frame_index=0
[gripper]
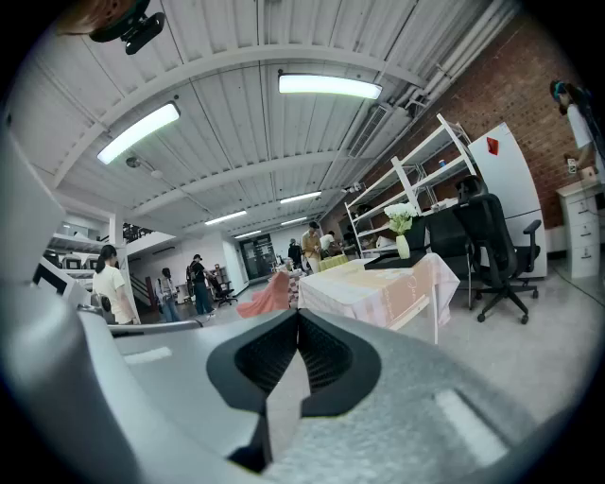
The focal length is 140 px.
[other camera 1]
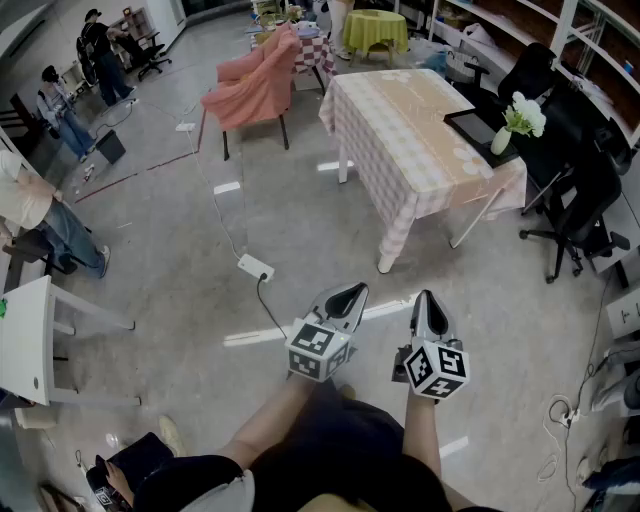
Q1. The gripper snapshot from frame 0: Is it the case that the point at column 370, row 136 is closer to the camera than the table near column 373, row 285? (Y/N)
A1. N

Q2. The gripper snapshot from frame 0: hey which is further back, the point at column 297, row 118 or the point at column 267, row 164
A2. The point at column 267, row 164

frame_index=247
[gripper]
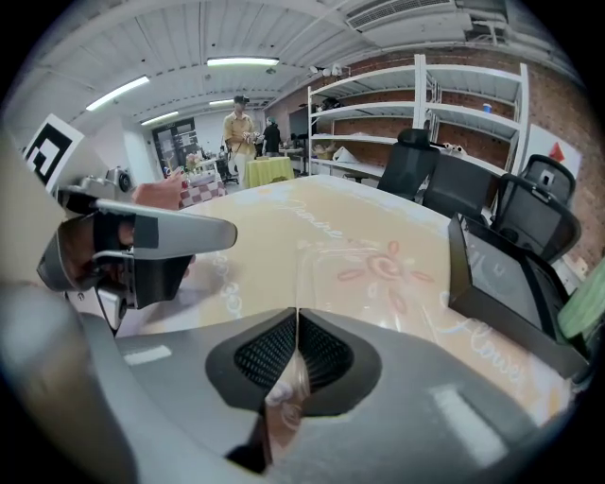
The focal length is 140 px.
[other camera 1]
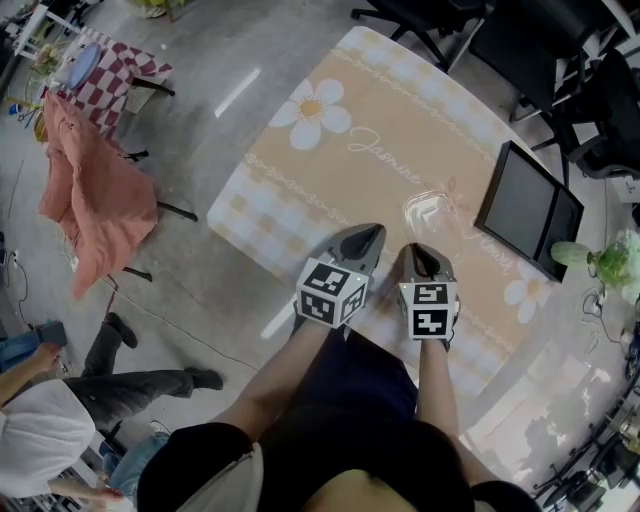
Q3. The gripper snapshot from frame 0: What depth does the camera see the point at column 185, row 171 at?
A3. 2.01m

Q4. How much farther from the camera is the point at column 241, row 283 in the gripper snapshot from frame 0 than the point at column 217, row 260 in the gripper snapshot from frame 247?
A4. 5.23m

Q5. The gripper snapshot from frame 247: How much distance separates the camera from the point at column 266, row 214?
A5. 0.27m

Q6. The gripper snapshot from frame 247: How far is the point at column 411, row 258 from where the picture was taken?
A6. 0.16m

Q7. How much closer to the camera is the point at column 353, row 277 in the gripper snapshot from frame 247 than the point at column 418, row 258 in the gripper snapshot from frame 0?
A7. 0.44m

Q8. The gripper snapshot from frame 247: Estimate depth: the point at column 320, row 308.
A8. 0.12m

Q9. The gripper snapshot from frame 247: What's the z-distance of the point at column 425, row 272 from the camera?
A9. 0.14m

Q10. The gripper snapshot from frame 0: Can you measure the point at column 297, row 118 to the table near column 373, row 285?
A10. 2.37m

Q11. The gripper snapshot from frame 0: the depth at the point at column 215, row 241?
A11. 5.09m

